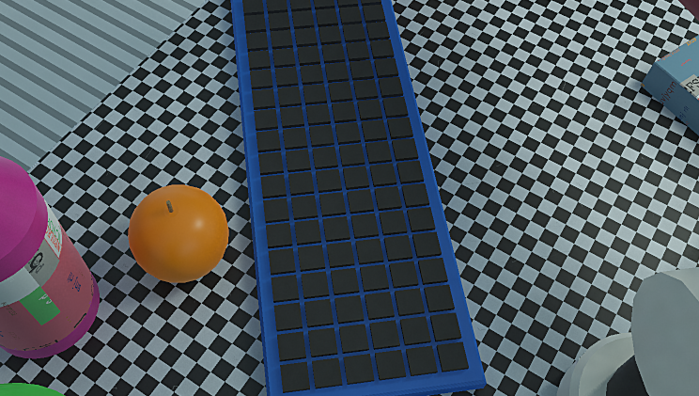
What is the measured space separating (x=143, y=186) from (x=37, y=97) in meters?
1.130

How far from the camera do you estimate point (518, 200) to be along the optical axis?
0.505 metres

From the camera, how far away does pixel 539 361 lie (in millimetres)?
445

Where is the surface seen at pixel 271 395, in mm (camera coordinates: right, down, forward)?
(-46, 115, 413)

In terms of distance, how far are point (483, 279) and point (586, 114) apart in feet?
0.549

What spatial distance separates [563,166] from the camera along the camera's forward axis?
0.522 metres

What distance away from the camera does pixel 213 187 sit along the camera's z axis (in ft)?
1.641

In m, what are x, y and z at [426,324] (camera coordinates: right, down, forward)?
(0.047, 0.078, 0.436)

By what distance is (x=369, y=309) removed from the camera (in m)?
0.440

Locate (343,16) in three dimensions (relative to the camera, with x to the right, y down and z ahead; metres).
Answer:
(-0.005, -0.144, 0.567)

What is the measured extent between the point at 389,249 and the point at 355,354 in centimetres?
7.3

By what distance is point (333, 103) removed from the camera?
20.52 inches

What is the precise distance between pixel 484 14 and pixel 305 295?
298mm

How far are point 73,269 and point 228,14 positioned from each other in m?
0.271

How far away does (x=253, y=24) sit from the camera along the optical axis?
1.831 feet

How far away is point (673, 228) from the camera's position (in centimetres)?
49.9

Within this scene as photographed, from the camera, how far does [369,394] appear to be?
1.364 ft
